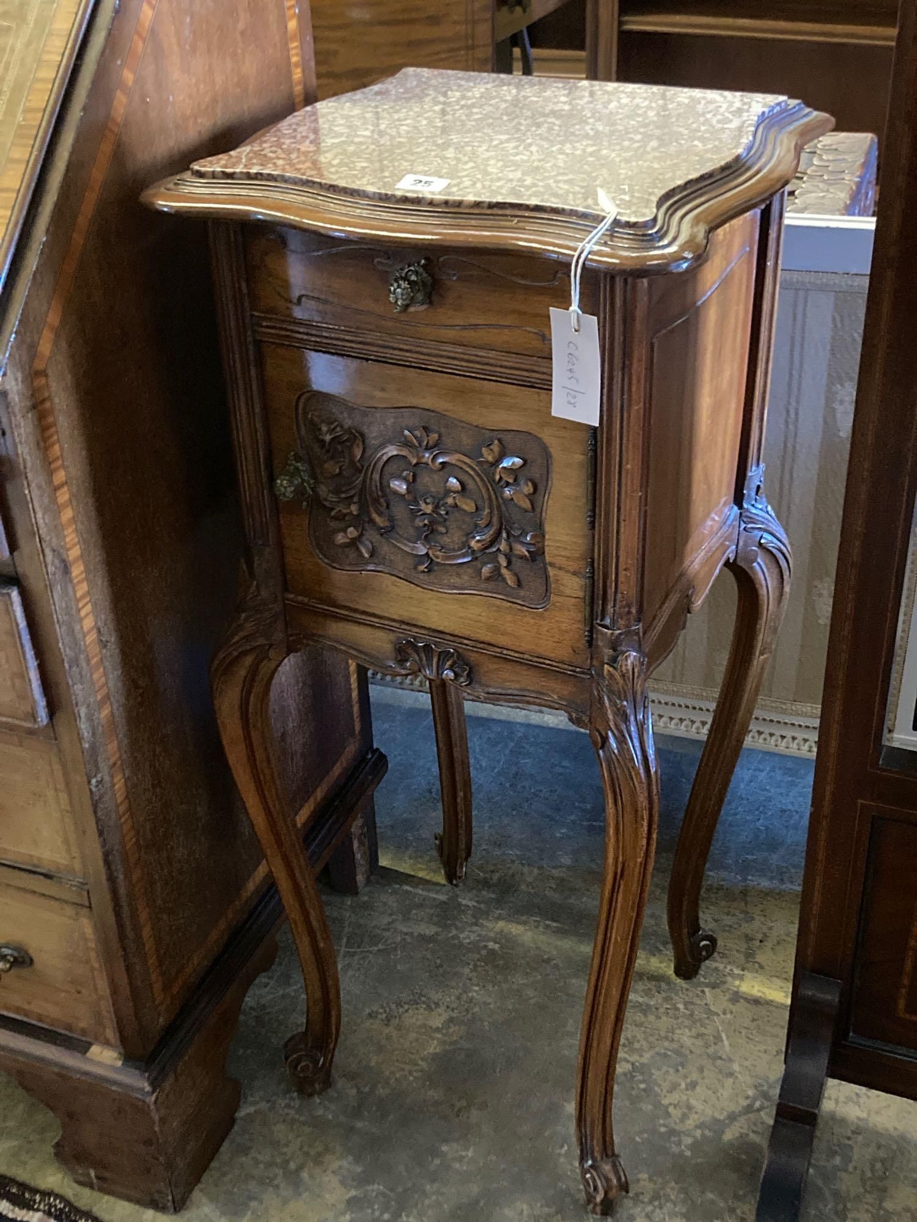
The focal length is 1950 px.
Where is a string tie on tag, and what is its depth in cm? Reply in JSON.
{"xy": [585, 254], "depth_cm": 133.3}
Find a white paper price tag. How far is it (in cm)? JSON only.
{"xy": [576, 366], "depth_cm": 141.2}
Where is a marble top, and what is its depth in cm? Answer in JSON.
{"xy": [508, 142], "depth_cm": 153.6}
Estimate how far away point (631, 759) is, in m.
1.54
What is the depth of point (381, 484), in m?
1.56
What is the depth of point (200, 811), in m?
1.78
